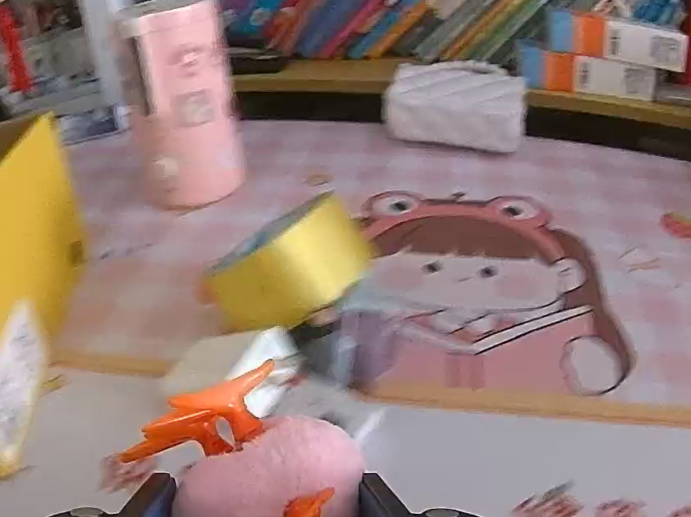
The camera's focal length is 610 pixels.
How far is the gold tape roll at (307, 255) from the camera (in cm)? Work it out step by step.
Actual span ≈ 8.3 cm
Edges: (221, 309), (357, 229)
Apparent span = √((357 - 221)² + (309 - 229)²) = 158 px
Distance from the camera = focal length × actual span / apparent span = 610 × 8.3 / 158 = 32.0 cm
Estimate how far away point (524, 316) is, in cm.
34.1
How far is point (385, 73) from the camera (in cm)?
58.1
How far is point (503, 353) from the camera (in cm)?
32.2
